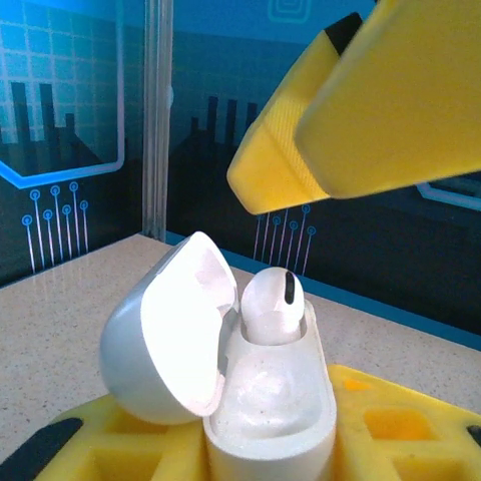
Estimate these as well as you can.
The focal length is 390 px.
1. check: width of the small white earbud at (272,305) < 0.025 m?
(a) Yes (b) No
(a) Yes
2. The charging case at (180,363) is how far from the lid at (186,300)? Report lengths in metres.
0.014 m.
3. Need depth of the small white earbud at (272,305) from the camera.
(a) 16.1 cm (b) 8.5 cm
(b) 8.5 cm
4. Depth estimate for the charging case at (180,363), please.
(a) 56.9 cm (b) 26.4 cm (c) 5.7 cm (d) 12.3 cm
(c) 5.7 cm
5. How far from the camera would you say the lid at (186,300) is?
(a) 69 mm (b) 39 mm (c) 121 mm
(a) 69 mm
